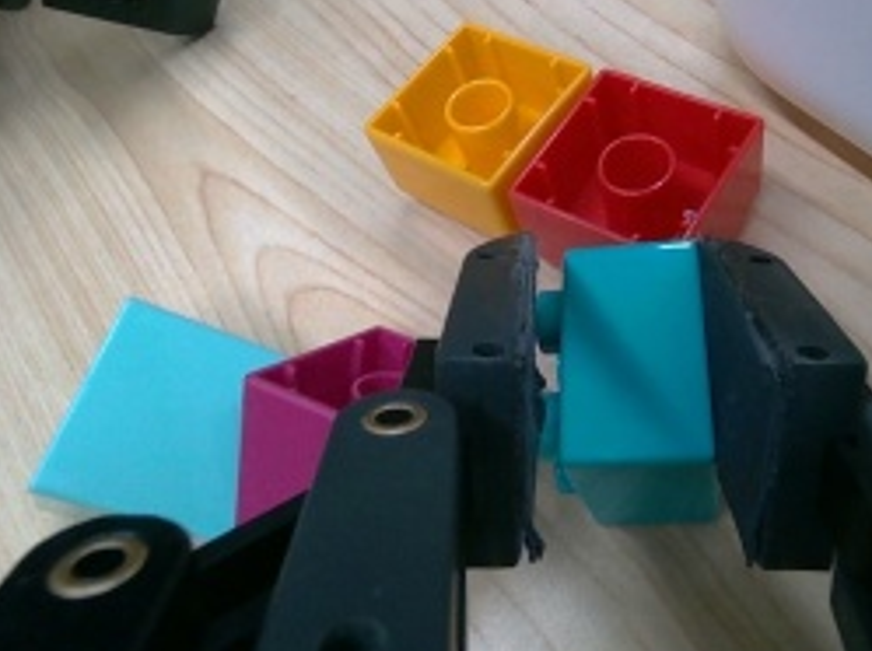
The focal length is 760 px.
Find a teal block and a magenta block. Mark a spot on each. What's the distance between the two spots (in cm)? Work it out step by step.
Teal block: pixel (632, 365), depth: about 9.0 cm
Magenta block: pixel (285, 428), depth: about 9.1 cm
Gap across the image: about 4.2 cm
Depth gap = 9.1 - 9.0 = 0.1 cm
Total distance = sqrt(gap across the image^2 + depth gap^2) = sqrt(4.2^2 + 0.1^2) = 4.2 cm
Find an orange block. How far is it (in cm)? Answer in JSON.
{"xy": [474, 124], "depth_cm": 14.6}
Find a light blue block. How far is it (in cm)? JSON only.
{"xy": [148, 414], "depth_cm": 11.6}
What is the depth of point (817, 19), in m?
0.118
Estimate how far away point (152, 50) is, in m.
0.207
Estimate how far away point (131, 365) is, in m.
0.117
